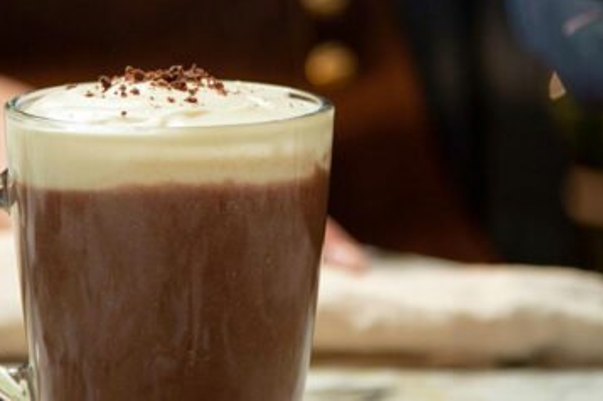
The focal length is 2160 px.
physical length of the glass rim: 8 centimeters.
